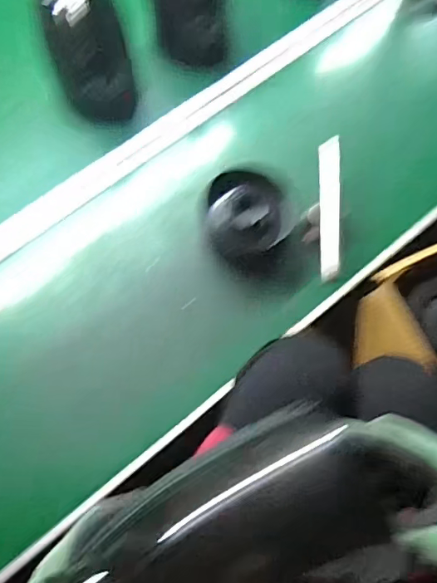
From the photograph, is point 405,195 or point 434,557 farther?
point 405,195

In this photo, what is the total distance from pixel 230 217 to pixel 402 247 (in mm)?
243

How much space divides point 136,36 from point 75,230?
0.299 metres

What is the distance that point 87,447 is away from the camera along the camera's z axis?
3.065 ft

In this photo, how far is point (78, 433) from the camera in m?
0.923

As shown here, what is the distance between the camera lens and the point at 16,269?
728mm

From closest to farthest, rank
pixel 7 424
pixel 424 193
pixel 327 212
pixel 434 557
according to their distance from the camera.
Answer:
1. pixel 434 557
2. pixel 327 212
3. pixel 424 193
4. pixel 7 424

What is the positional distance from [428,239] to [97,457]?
71.7cm

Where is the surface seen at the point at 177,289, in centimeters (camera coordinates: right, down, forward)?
(-5.6, -0.3, 66.2)

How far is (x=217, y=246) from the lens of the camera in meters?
0.645

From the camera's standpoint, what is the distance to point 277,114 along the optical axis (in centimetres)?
79.2

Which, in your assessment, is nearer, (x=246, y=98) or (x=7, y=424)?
(x=246, y=98)

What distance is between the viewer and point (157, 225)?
27.35 inches

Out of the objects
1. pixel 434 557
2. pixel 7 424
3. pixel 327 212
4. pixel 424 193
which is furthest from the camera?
pixel 7 424

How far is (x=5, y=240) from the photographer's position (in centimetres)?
68.9

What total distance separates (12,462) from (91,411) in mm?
160

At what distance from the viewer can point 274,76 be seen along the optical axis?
0.767 m

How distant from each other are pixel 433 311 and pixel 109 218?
50.0cm

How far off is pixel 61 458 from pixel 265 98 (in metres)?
0.741

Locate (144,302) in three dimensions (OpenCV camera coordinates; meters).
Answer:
(-0.102, 0.016, 0.667)

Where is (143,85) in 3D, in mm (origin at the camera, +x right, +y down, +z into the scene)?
(-116, -318, 746)

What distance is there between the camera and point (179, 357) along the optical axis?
695 mm

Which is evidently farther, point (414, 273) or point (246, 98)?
point (246, 98)
